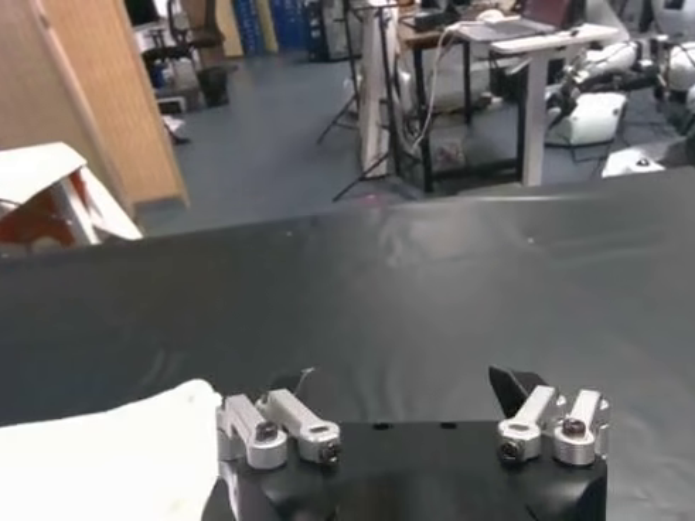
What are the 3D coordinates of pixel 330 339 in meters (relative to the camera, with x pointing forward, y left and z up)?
(0.419, 0.014, -0.070)

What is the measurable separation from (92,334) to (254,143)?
3334 mm

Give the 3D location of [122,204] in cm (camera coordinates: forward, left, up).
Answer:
(226.7, 105.2, 26.2)

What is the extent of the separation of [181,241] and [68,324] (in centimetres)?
16.9

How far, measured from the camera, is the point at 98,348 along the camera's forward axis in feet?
1.535

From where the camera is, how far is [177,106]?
15.826 feet

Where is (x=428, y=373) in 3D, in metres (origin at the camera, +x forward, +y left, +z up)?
(0.365, -0.065, -0.089)

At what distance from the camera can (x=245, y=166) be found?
3250 mm

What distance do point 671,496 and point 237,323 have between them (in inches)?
14.57

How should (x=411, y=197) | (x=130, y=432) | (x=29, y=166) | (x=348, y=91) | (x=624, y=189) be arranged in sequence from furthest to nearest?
(x=348, y=91)
(x=411, y=197)
(x=29, y=166)
(x=624, y=189)
(x=130, y=432)

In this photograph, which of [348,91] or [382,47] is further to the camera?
[348,91]

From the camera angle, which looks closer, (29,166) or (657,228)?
(657,228)

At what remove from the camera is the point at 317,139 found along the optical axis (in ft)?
11.359

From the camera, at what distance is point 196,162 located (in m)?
3.499

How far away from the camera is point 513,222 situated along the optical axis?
526mm

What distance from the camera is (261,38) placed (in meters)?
7.248

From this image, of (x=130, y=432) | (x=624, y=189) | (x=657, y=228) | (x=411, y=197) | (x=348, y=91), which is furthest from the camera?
(x=348, y=91)

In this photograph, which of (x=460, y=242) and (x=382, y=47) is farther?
(x=382, y=47)

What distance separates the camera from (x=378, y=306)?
445 millimetres

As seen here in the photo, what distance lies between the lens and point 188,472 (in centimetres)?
31.8

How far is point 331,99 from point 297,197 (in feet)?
6.837

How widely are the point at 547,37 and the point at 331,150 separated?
6.647ft

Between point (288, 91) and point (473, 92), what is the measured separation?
211.6 centimetres
